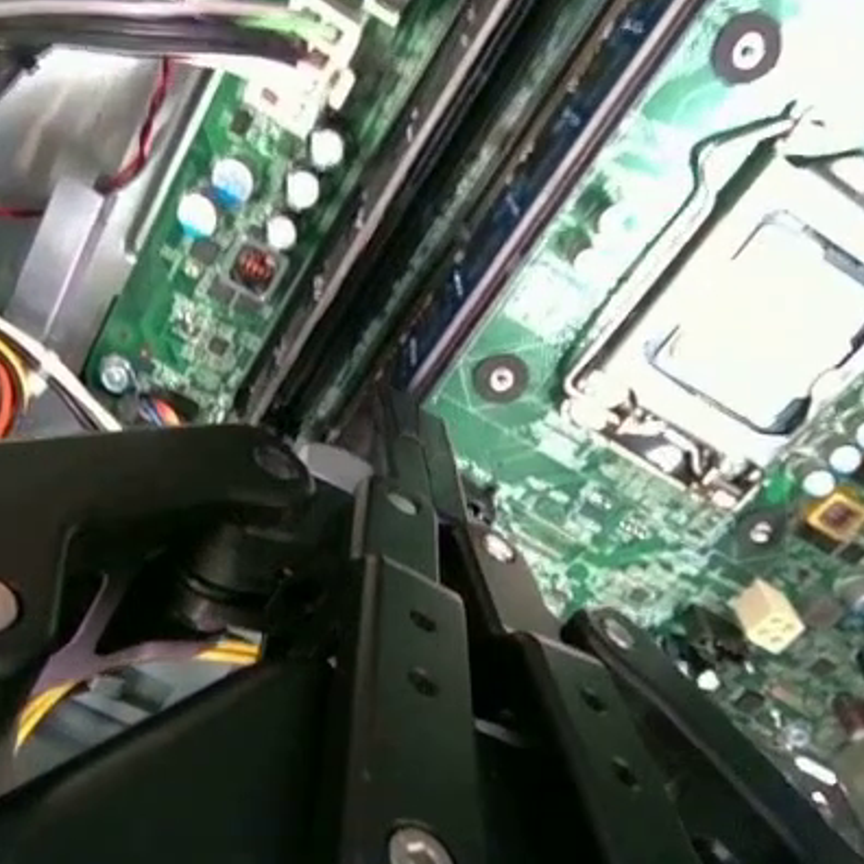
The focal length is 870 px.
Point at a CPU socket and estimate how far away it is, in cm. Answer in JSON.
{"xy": [780, 284], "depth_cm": 17.0}
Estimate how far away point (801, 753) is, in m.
0.243
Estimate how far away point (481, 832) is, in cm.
7.0
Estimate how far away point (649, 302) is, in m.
0.175
